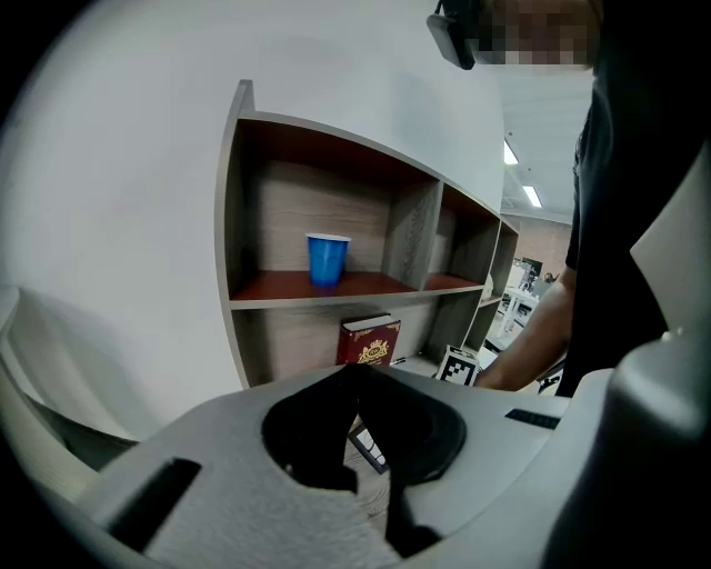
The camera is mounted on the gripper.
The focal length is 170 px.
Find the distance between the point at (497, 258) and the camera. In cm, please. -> The camera is 58.3 centimetres from the point at (497, 258).
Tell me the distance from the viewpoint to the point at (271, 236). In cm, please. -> 28.5 centimetres or so.
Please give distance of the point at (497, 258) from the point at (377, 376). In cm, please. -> Around 78.7 centimetres.
